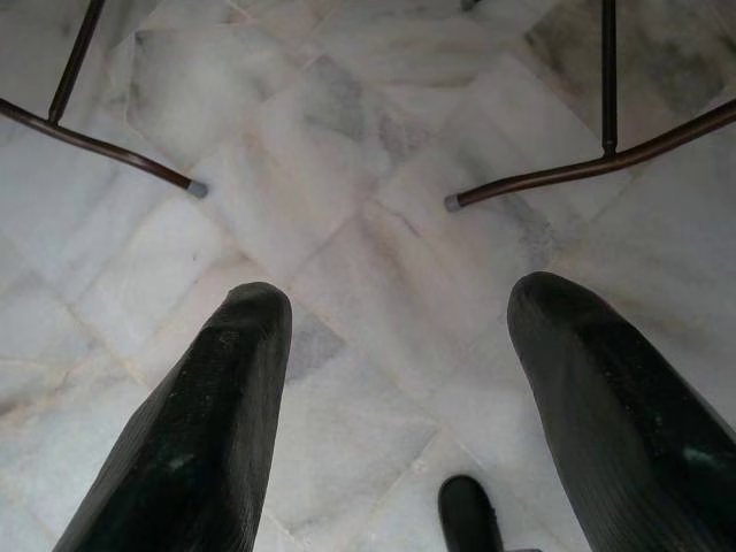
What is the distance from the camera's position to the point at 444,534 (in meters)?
0.599

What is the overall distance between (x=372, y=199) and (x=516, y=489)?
0.474 m

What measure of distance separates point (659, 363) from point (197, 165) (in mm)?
847

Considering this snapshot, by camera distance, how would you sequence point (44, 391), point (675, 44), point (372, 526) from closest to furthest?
1. point (372, 526)
2. point (44, 391)
3. point (675, 44)

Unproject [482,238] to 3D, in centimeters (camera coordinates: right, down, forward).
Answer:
(17.3, -6.0, 72.8)

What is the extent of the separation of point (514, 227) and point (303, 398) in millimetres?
414

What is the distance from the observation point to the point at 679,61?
83.5cm

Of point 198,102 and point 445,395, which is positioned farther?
point 198,102

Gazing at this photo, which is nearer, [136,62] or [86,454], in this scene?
[86,454]

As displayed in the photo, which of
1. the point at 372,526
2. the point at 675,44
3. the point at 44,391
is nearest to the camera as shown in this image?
the point at 372,526

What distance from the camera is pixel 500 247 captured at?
721 millimetres

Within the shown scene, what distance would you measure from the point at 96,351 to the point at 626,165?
2.614ft

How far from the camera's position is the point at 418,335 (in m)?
0.690

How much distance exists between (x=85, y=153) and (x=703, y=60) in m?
1.123

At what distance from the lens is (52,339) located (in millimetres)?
743

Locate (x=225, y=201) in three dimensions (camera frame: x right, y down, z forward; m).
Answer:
(-0.243, -0.126, 0.785)

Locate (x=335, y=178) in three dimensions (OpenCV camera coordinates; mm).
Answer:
(-59, -164, 780)

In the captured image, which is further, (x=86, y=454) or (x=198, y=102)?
(x=198, y=102)

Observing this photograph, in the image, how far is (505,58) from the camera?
2.758 feet

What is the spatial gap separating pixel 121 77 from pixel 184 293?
1.504 feet

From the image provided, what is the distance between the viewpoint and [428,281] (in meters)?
0.713

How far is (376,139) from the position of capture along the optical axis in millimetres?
799

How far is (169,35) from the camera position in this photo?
893mm
